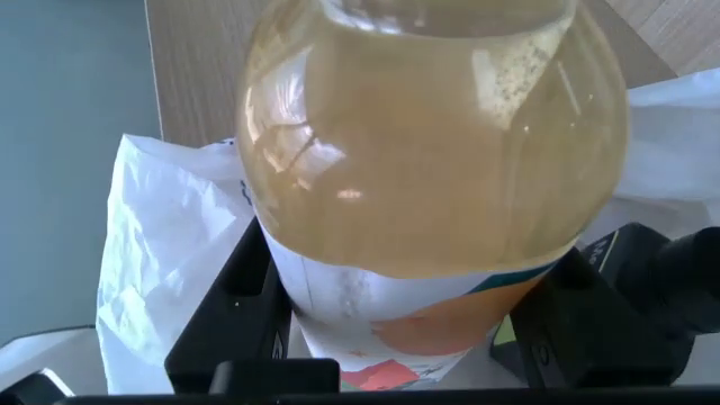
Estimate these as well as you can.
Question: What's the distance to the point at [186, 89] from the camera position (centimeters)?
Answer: Depth: 27.3 cm.

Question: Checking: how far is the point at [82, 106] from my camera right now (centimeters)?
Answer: It's 101.8 cm away.

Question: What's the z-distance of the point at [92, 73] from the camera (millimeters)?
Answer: Its depth is about 1075 mm.

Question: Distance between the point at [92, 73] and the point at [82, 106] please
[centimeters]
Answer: Approximately 12.6 cm.

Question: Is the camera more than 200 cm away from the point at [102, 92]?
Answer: No.

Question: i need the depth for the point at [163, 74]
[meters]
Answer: The camera is 0.278 m from the point at [163, 74].

